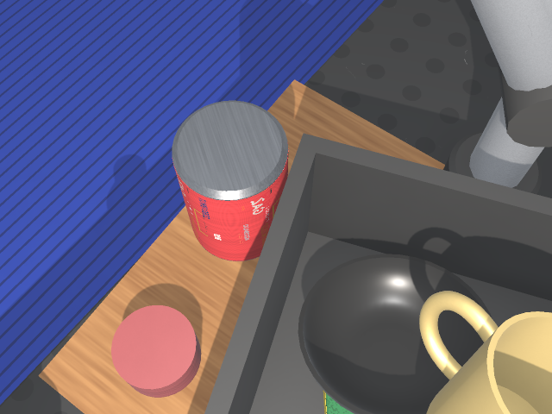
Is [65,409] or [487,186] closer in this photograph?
[487,186]

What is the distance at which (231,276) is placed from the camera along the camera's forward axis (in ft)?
1.564

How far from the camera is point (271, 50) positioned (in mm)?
1438

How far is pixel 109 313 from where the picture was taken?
46.4cm

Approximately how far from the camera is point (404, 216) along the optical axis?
1.381 feet

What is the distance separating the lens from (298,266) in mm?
477

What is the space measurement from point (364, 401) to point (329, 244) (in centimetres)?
13.3

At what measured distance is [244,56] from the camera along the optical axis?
143.1 cm

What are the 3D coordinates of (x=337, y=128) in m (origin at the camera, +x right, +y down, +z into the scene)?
(0.052, -0.067, 0.535)

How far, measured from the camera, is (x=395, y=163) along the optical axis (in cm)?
38.1

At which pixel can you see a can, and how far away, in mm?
(231, 176), 389 mm

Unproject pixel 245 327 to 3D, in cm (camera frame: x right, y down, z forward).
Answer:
(-1.6, 6.4, 33.7)

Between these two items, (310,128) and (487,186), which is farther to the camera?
(310,128)

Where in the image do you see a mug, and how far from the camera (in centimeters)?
[511, 360], 34.3 centimeters

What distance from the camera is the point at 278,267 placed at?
0.357m

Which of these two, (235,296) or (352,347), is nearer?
(352,347)

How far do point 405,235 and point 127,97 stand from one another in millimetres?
1058

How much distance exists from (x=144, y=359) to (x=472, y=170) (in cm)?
27.2

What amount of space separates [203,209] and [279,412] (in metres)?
0.148
